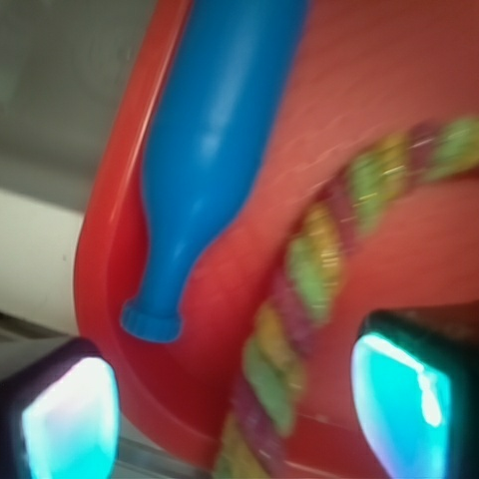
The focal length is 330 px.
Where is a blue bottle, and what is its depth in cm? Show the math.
Position in the image: (210, 150)
Edges: (147, 144), (254, 179)
Size in the image = sqrt((254 - 147)^2 + (179 - 144)^2) = 113 px
True size: about 3.0 cm
Depth = focal length * true size / size in the image = 330 * 3.0 / 113 = 8.8 cm
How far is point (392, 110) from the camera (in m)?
0.11
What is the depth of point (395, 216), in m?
0.11
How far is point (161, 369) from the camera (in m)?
0.10
